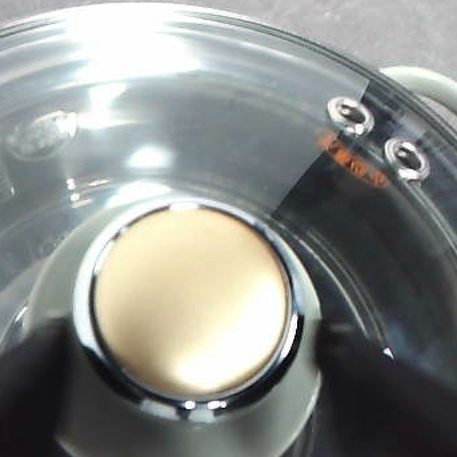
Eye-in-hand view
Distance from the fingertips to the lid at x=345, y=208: 0.101 m.
